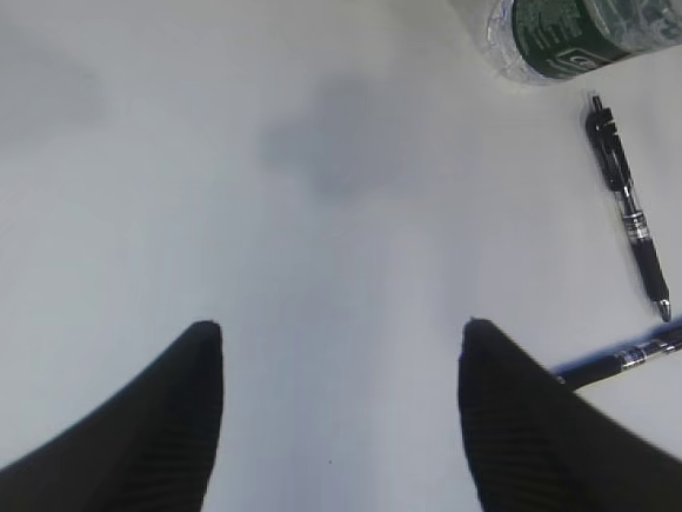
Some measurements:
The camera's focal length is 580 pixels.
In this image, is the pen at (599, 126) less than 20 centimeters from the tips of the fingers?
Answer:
nope
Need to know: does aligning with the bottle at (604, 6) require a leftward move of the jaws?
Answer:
nope
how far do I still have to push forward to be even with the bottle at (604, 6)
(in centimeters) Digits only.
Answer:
16.5
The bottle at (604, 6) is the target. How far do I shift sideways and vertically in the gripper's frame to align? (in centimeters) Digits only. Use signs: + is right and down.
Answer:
(11.4, -6.5)
